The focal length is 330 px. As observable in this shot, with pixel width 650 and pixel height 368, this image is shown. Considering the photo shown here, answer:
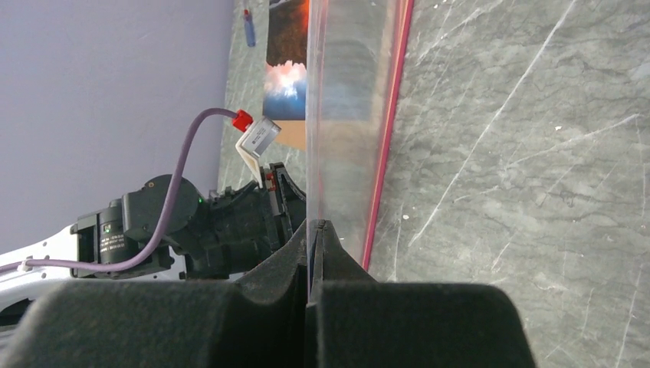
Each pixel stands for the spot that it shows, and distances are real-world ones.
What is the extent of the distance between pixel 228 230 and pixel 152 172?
0.521 metres

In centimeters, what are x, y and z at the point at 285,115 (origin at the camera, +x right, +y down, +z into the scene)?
(-7.9, -11.6, 57.7)

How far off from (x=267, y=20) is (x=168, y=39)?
254 mm

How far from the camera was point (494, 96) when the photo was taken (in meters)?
0.300

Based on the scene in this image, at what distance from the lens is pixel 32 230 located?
660mm

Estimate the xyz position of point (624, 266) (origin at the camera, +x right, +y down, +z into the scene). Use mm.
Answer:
(204, 58, 229)

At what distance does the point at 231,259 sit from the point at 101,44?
23.02 inches

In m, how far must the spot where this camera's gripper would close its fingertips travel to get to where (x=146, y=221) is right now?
0.206

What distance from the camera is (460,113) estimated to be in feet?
1.069

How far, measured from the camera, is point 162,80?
73.8 cm

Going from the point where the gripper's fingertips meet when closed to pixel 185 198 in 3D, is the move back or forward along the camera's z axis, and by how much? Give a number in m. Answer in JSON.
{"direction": "forward", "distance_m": 0.148}

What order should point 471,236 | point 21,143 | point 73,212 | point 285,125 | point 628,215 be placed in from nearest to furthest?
point 628,215 → point 471,236 → point 285,125 → point 21,143 → point 73,212

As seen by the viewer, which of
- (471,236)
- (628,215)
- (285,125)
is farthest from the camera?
(285,125)

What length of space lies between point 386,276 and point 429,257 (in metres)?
0.069

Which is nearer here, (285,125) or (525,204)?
(525,204)

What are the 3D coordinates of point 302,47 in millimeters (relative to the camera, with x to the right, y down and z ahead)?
(-46, -219, 536)

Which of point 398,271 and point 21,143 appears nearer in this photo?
point 398,271

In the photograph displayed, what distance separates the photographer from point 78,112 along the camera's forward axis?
66.1cm

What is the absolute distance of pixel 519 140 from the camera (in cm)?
28.3

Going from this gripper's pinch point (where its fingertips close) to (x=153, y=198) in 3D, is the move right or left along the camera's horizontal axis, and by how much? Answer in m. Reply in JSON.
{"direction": "left", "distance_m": 0.151}

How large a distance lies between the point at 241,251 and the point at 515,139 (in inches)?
11.42

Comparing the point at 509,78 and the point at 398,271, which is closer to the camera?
the point at 509,78

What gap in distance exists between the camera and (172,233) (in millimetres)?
289

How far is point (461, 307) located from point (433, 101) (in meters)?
0.345

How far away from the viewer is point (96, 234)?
33.8cm

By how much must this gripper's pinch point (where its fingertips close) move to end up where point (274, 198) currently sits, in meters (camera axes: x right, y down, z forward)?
(-0.055, -0.001, 0.210)

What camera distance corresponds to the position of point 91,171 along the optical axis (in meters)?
0.698
